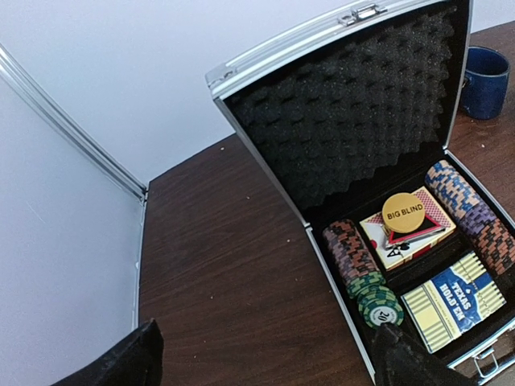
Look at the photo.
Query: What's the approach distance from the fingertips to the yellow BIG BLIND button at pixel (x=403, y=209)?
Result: about 17.4cm
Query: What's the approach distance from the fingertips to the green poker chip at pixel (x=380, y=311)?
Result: about 10.2cm
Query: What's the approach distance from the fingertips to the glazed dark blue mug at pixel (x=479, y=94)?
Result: about 25.3cm
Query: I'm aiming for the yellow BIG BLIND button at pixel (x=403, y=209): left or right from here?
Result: right
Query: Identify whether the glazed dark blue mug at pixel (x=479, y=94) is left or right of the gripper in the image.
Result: right
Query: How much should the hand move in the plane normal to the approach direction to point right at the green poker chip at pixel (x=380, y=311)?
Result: right: 10.8cm and down: 10.3cm
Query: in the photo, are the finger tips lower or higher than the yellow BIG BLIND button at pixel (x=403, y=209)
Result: lower
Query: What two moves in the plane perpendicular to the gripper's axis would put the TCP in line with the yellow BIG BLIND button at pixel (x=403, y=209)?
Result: right: 14.4cm and down: 3.0cm
